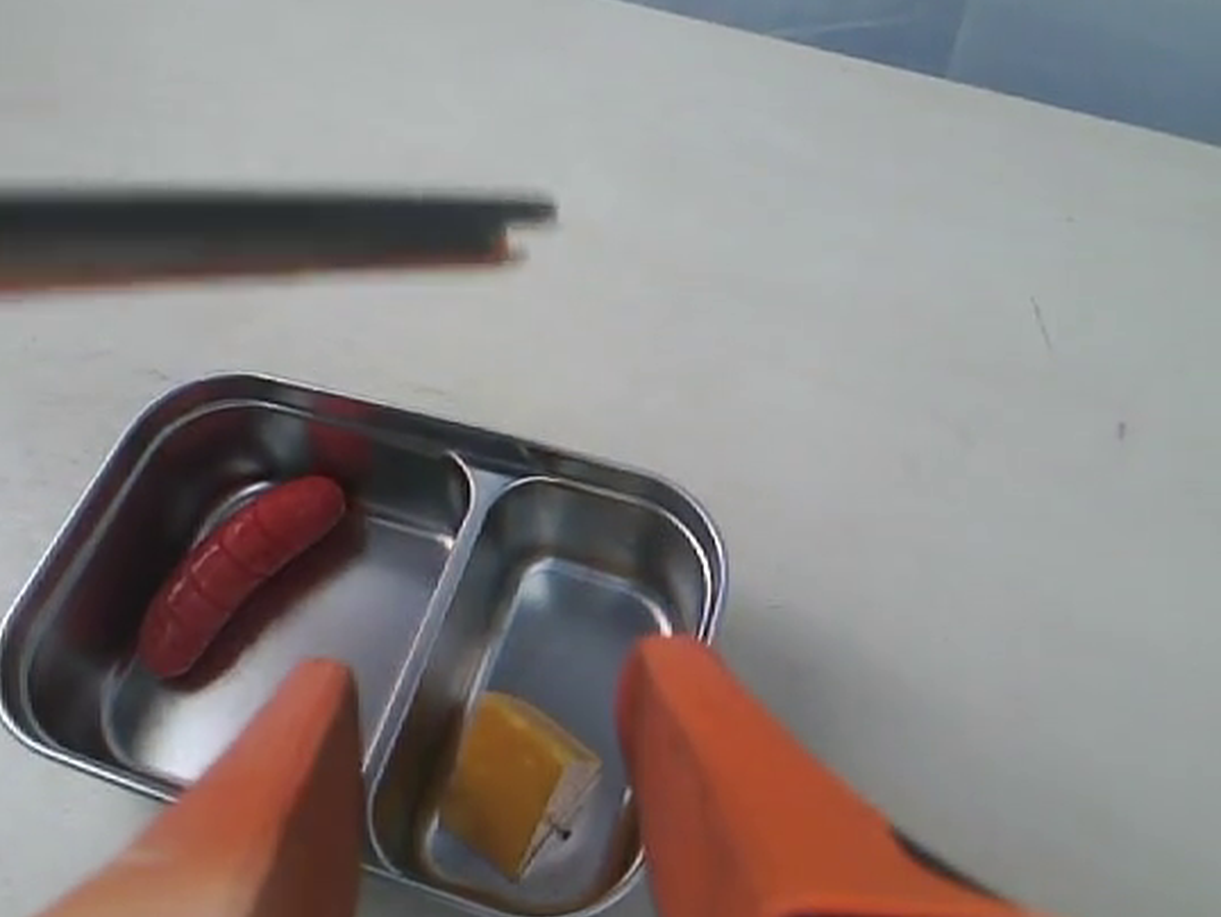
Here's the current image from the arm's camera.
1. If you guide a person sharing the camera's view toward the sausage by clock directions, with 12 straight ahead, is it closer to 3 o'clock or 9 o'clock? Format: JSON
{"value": "9 o'clock"}
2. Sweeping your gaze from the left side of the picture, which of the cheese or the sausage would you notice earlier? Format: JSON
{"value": "the sausage"}
